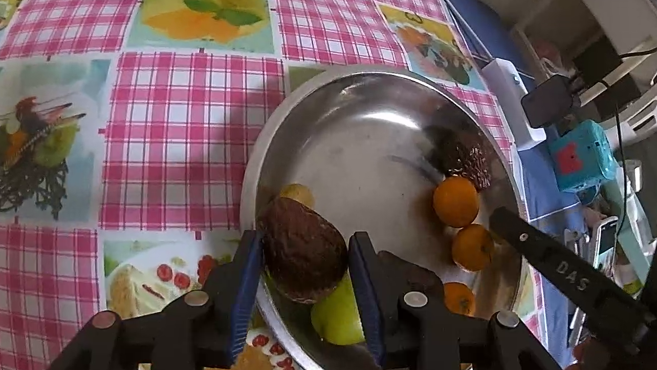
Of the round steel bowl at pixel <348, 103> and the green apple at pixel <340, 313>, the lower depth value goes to the green apple.
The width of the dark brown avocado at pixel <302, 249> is 4.1 cm.
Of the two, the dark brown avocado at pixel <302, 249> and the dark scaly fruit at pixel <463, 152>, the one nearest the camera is the dark brown avocado.
